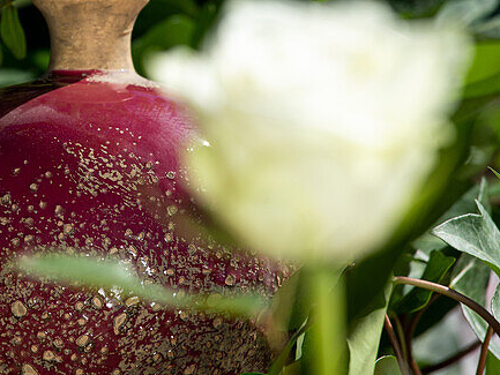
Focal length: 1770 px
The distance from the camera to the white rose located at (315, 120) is 41.6 cm.
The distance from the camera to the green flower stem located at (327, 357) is 44.0 cm.
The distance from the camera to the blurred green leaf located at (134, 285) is 46.4 cm.
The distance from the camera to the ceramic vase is 62.6 cm.
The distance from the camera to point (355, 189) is 42.2 cm.
